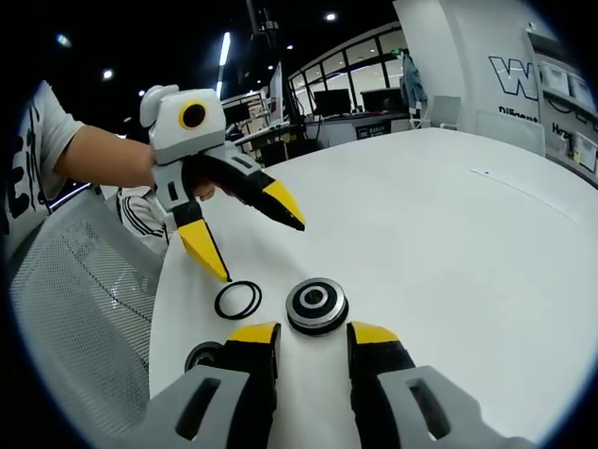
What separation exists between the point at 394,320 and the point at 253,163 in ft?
0.594

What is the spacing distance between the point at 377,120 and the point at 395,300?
2.192 metres

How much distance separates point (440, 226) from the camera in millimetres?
178

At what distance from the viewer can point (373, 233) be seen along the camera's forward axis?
20.3 centimetres

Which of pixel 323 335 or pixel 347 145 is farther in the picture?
pixel 347 145

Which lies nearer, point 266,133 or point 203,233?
point 203,233

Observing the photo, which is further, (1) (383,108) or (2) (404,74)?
(1) (383,108)

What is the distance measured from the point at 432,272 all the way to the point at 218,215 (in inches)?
13.76

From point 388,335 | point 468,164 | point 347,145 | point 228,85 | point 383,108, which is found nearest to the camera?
point 388,335

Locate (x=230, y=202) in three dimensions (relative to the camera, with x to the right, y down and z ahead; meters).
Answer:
(-0.146, -0.047, 0.404)

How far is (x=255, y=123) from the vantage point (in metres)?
3.692

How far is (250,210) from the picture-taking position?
33.6 cm

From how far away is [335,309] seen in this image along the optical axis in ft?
0.390

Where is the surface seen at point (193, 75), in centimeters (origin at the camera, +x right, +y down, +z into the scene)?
(-215.1, -298.4, 274.2)

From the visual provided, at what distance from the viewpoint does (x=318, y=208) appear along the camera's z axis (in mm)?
280

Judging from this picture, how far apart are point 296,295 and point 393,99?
2.700 m

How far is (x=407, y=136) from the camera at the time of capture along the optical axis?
61.5 cm

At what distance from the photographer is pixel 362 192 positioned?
29.0cm

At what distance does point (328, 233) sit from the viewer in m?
0.224

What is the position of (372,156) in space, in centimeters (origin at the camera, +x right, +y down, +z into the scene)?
(18.3, -17.3, 45.7)

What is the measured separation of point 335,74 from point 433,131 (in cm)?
390.4

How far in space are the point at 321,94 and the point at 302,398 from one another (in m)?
2.711

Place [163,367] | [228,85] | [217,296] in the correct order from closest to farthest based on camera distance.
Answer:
[163,367] → [217,296] → [228,85]
